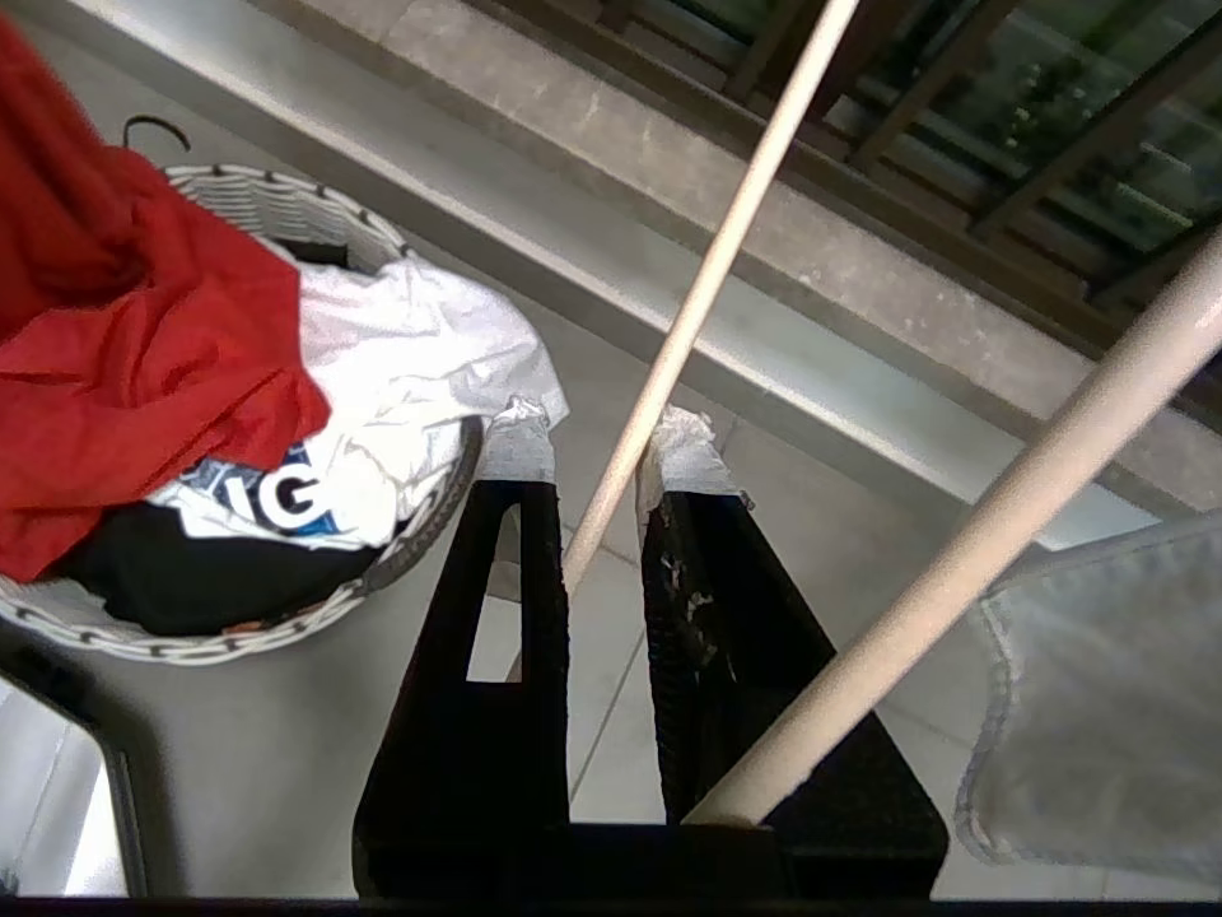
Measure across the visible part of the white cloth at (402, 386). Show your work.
Physical size: about 21.9 cm
Edges: (301, 543), (472, 281)
Size in the image = sqrt((472 - 301)^2 + (543 - 281)^2) = 313 px
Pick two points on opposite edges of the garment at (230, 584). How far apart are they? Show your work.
Physical size: about 17.5 cm
Edges: (68, 552), (319, 602)
Size in the image = sqrt((319 - 68)^2 + (602 - 552)^2) = 256 px
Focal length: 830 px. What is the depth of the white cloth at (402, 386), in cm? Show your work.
Distance from the camera = focal length * physical size / size in the image = 830 * 21.9 / 313 = 58.1 cm
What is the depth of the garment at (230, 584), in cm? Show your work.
Distance from the camera = focal length * physical size / size in the image = 830 * 17.5 / 256 = 56.7 cm
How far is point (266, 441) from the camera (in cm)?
53.6
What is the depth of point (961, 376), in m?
0.770
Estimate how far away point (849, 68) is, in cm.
70.6
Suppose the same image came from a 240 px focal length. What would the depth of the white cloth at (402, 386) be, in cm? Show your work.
Distance from the camera = focal length * physical size / size in the image = 240 * 21.9 / 313 = 16.8 cm
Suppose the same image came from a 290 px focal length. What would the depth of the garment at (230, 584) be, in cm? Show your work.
Distance from the camera = focal length * physical size / size in the image = 290 * 17.5 / 256 = 19.8 cm
